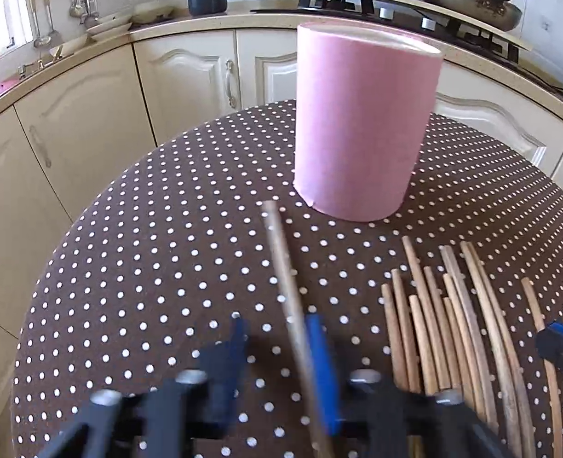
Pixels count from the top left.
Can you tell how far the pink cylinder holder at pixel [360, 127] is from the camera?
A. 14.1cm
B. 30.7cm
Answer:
A
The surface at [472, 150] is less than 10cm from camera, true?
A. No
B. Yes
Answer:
A
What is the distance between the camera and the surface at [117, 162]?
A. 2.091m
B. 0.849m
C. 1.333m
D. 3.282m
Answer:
B
